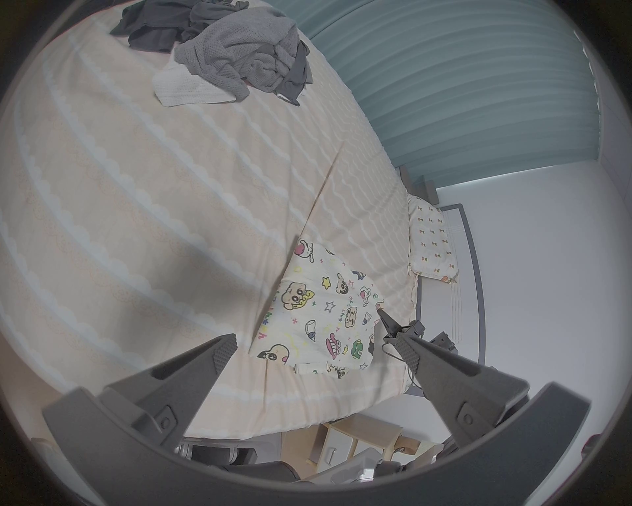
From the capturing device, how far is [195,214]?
184 mm

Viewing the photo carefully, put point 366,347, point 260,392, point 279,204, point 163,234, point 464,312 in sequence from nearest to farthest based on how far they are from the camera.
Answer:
point 163,234 → point 260,392 → point 279,204 → point 366,347 → point 464,312

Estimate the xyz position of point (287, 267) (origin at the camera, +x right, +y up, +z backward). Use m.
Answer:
(-0.044, -0.022, -0.262)

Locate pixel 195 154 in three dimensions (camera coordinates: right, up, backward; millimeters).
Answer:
(-165, 135, -184)

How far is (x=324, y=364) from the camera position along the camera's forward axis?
0.918 ft

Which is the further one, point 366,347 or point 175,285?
point 366,347

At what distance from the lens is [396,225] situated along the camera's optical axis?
848 millimetres

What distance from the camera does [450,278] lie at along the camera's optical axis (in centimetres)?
96.9

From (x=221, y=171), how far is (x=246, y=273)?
154 mm

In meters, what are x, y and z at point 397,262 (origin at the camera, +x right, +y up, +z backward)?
(0.382, -0.041, -0.755)

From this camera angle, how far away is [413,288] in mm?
1015

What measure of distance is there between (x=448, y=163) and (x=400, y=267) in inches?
51.78

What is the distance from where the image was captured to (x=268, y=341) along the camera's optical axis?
0.206 m

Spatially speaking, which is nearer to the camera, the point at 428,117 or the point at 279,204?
the point at 279,204

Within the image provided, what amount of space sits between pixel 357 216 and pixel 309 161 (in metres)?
0.220

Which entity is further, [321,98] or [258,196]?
[321,98]

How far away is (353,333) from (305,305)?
181 millimetres

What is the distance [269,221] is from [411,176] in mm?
1814

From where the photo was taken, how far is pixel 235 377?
0.186 meters

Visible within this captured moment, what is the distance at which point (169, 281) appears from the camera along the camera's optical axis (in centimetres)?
15.3

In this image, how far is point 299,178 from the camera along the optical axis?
333 mm

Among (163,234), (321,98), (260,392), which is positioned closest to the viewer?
(163,234)

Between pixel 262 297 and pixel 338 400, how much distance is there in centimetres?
33.4
